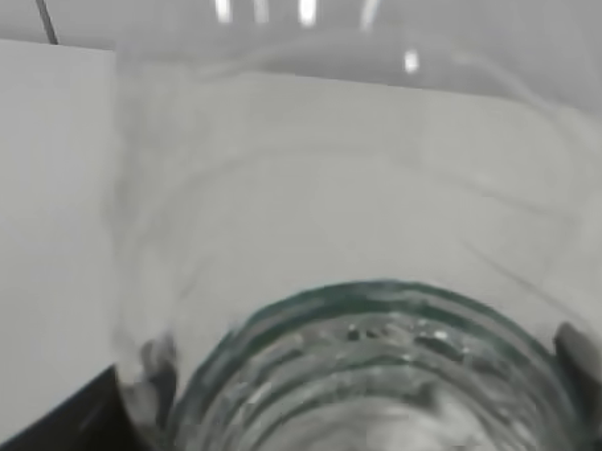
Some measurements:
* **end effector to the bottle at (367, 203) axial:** 16.6 centimeters
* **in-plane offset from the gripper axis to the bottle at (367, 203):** right by 0.5 centimeters, down by 3.3 centimeters
